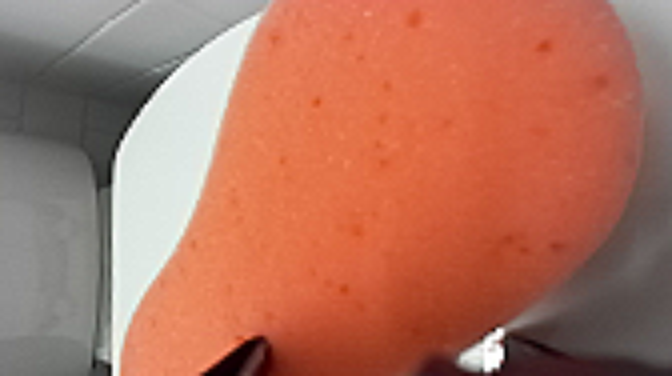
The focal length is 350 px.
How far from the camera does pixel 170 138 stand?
1.040 feet

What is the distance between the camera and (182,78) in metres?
0.303

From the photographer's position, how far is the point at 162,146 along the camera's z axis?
1.066 feet
